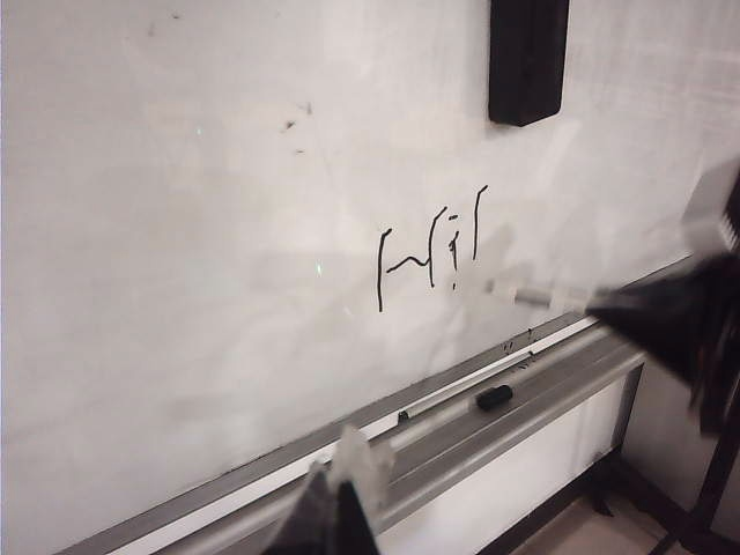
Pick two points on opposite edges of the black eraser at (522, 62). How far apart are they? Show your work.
True span ≈ 5.3 cm
Edge pixels: (488, 62), (563, 64)
Span in the image = √((563 − 488)² + (64 − 62)²) = 75 px
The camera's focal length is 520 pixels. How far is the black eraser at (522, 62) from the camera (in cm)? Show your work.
Distance = focal length × true span ÷ span in the image = 520 × 5.3 ÷ 75 = 36.7 cm
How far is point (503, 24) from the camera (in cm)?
34.3
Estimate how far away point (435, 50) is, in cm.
33.0
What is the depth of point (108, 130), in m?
0.236
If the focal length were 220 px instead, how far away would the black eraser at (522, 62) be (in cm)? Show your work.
Distance = focal length × true span ÷ span in the image = 220 × 5.3 ÷ 75 = 15.5 cm
